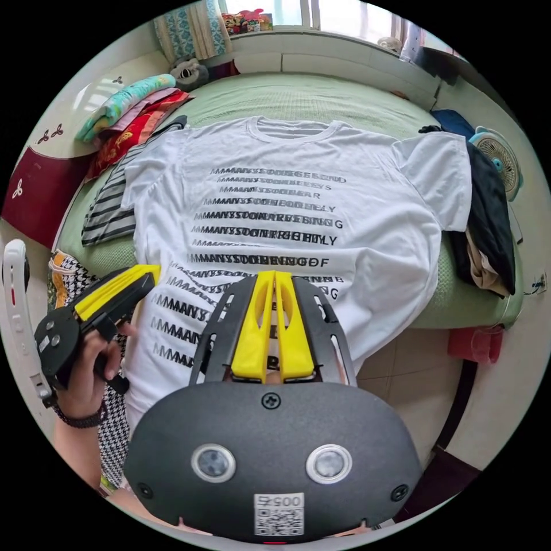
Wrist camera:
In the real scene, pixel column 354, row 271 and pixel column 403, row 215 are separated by 12.7 cm, point to point.
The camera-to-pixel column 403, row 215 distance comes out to 18.3 cm.
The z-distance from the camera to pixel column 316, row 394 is 4.5 cm.
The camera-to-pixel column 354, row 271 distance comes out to 17.8 cm.
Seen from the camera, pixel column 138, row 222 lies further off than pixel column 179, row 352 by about 9.3 cm.
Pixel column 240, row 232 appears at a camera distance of 20.9 cm.
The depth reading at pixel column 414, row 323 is 20.2 cm.
